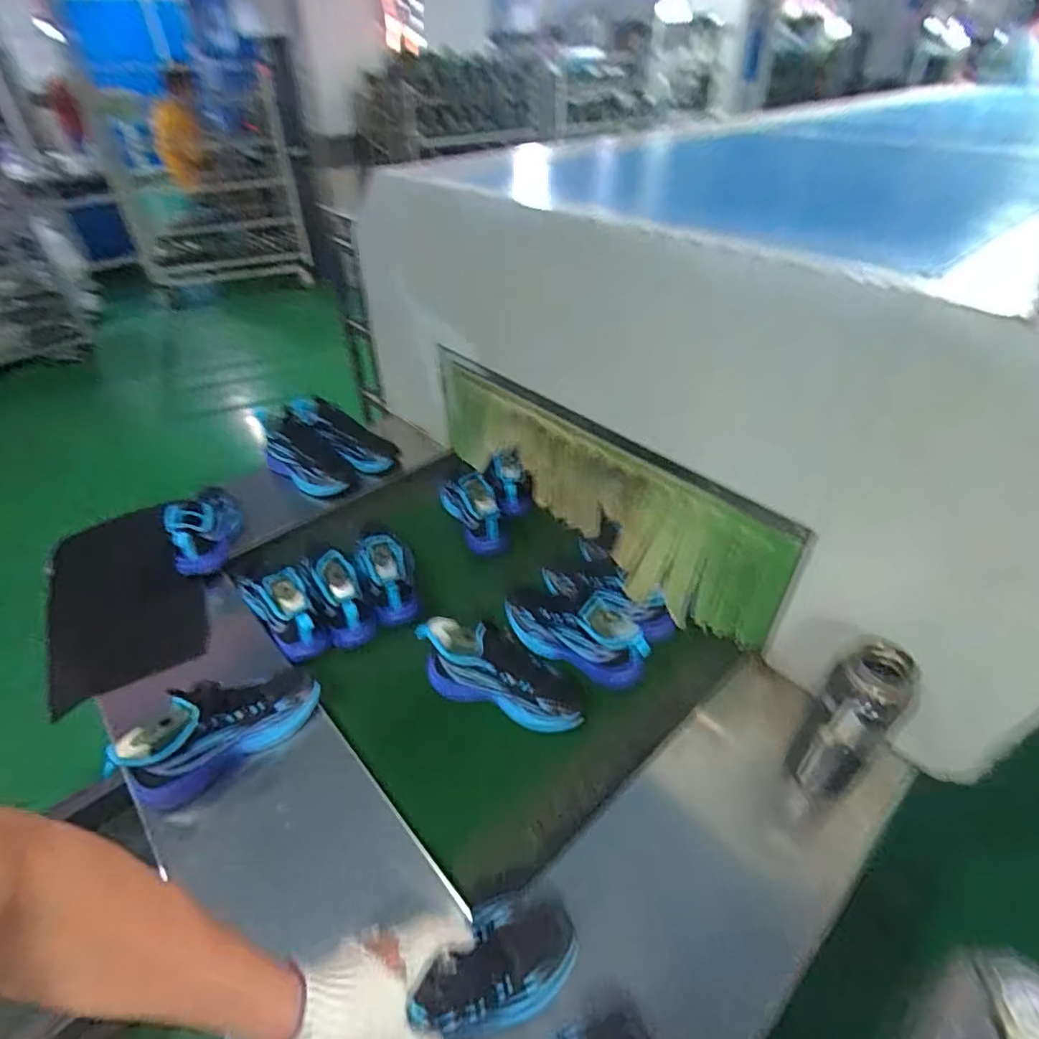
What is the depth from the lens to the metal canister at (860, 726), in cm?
67.3
